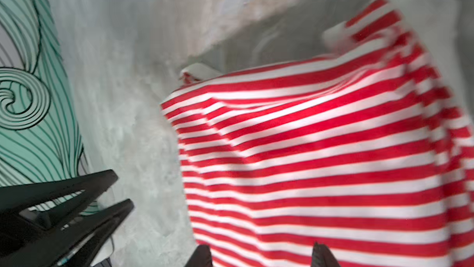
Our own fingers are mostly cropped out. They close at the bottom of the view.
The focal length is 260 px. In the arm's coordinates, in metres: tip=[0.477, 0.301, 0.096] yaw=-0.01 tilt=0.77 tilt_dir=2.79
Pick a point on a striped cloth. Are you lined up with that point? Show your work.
Striped cloth: at (329, 149)
Going straight down, the gripper lands at: (333, 190)
Gap right in the picture ≈ -0.006 m
Gap up in the picture ≈ 0.018 m
Picture right, in the arm's axes = (cos(yaw), sin(yaw)) = (cos(-0.01), sin(-0.01)) = (1.000, -0.010)
Picture up, in the arm's axes = (-sin(yaw), cos(yaw)) = (0.010, 1.000)
Move = gap right × picture right + gap up × picture up = -0.006 × (1.000, -0.010) + 0.018 × (0.010, 1.000) = (-0.006, 0.018) m
Goal = tip + move = (0.477, 0.301) + (-0.006, 0.018) = (0.471, 0.319) m
Distance to move = √((-0.006)² + 0.018²) = 0.019 m
Lined up (within 0.02 m)? 0.019 < 0.02, so yes
